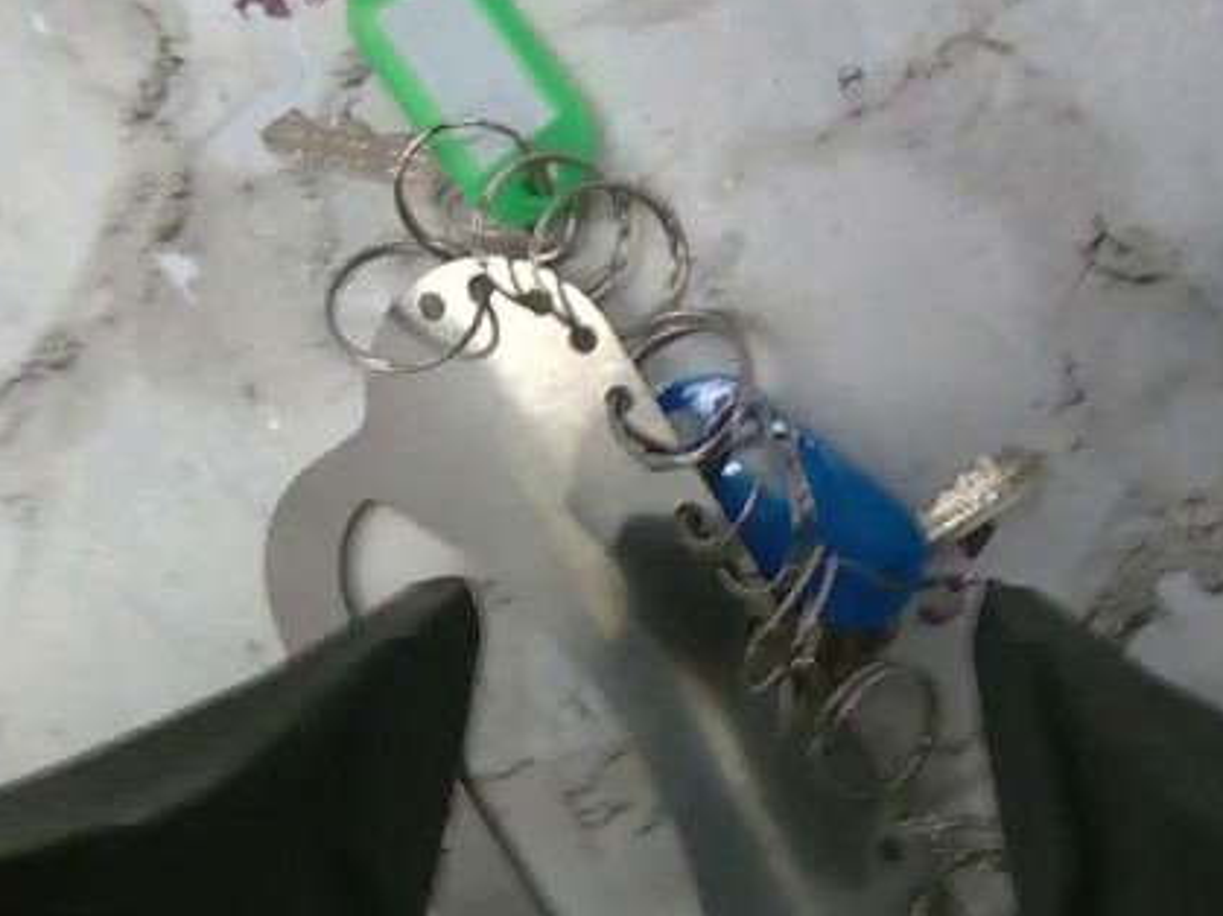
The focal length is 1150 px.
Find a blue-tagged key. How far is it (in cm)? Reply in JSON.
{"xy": [868, 532], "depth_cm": 17.1}
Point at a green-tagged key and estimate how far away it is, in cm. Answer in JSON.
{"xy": [439, 30], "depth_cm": 17.2}
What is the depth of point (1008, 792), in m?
0.130
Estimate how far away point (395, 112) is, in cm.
17.6
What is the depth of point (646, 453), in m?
0.179
